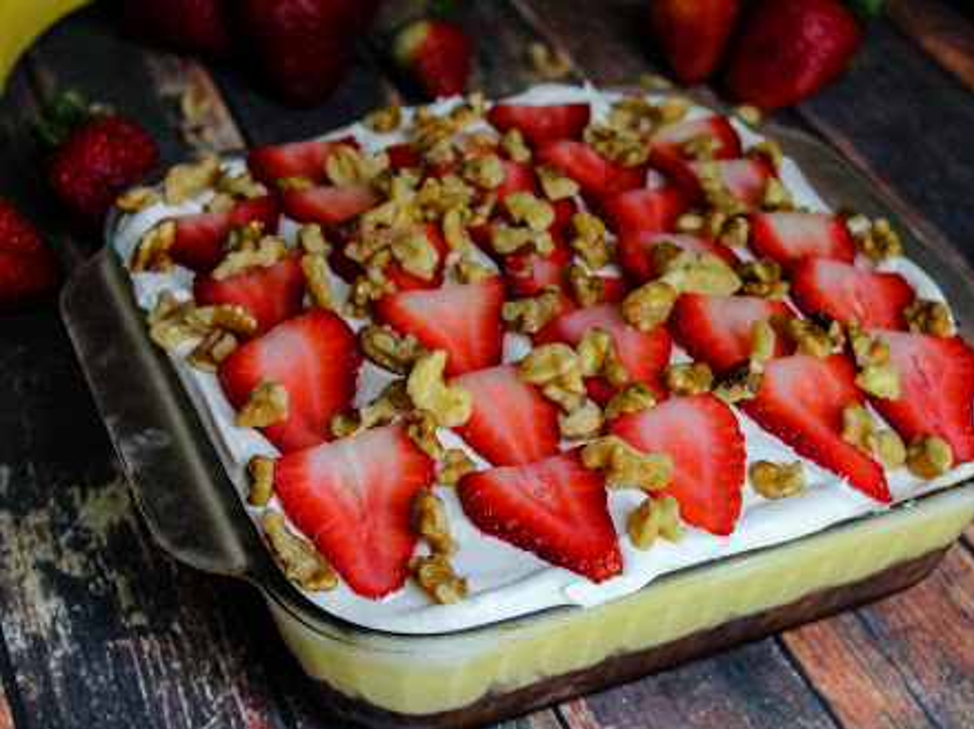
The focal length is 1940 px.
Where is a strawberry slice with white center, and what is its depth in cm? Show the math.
Pixel: (356, 503)
Edge pixels: (341, 441), (381, 596)
Size in pixels = √((381 - 341)² + (596 - 441)²) = 160 px
Real size ≈ 3.9 cm
Depth = focal length · real size / size in pixels = 1940 · 3.9 / 160 = 47.3 cm
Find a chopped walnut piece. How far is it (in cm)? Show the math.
Pixel: (628, 463)
Edge pixels: (581, 452), (670, 476)
Size in pixels = √((670 - 581)² + (476 - 452)²) = 92 px
Real size ≈ 2.3 cm
Depth = focal length · real size / size in pixels = 1940 · 2.3 / 92 = 48.5 cm
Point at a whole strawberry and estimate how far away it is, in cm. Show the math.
Pixel: (92, 156)
Edge pixels: (47, 101), (123, 190)
Size in pixels = √((123 - 47)² + (190 - 101)²) = 117 px
Real size ≈ 3.6 cm
Depth = focal length · real size / size in pixels = 1940 · 3.6 / 117 = 59.7 cm
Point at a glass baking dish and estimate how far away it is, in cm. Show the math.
Pixel: (548, 634)
Edge pixels: (147, 521), (961, 527)
Size in pixels = √((961 - 147)² + (527 - 521)²) = 814 px
Real size ≈ 20.4 cm
Depth = focal length · real size / size in pixels = 1940 · 20.4 / 814 = 48.6 cm
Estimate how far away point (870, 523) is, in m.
0.48
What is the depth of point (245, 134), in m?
0.66
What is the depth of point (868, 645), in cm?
53.1
